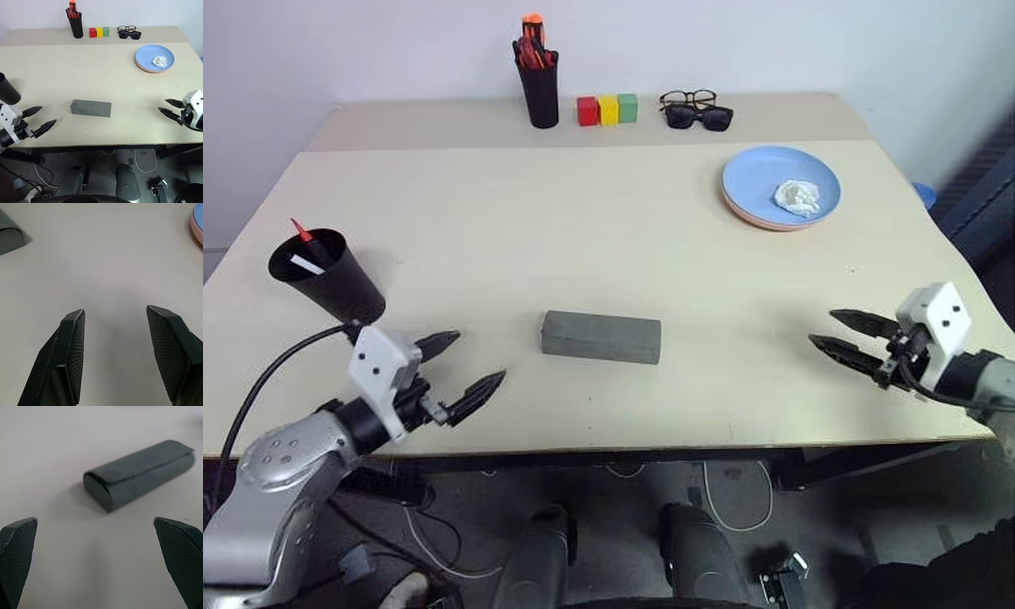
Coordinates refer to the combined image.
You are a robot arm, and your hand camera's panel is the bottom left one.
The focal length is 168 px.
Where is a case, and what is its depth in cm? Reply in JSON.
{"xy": [140, 473], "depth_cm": 19.1}
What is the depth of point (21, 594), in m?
0.073
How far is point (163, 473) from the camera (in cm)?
20.6
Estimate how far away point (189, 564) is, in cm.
6.6
